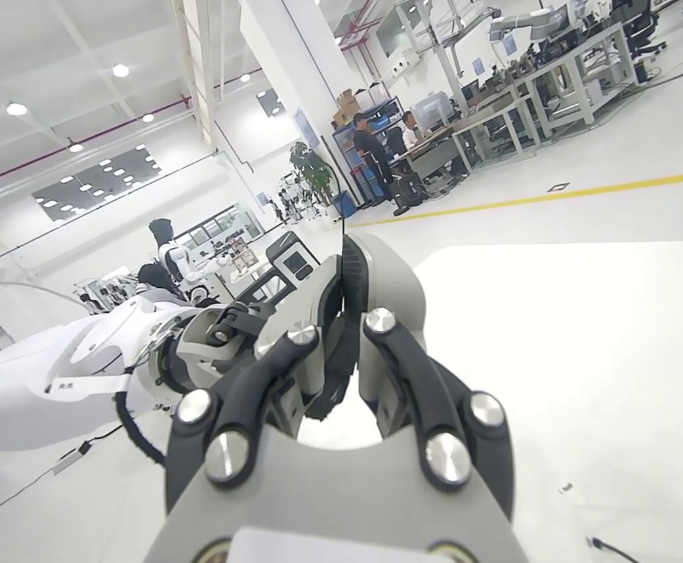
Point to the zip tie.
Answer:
(342,234)

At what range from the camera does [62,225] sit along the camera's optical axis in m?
5.490

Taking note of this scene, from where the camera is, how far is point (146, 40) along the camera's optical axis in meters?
4.630

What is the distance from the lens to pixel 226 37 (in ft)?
15.819

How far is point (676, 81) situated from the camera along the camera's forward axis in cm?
270.8

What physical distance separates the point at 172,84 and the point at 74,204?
315.6 centimetres

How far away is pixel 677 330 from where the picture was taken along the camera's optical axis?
31.1 centimetres

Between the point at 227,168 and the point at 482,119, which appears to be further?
the point at 227,168

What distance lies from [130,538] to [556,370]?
6.841 ft

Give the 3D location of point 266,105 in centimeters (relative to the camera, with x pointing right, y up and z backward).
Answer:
(-168.7, 396.9, -610.2)

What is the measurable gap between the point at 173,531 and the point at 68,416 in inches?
12.07

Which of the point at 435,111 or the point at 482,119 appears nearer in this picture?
the point at 482,119

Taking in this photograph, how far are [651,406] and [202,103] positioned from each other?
25.271 ft

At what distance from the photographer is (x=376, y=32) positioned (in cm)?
575.4

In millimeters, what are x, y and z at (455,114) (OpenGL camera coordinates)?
(1658, 2444, -3971)

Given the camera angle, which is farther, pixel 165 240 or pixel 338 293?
pixel 165 240

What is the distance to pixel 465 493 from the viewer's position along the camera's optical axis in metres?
0.058

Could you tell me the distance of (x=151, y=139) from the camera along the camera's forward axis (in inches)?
238.83
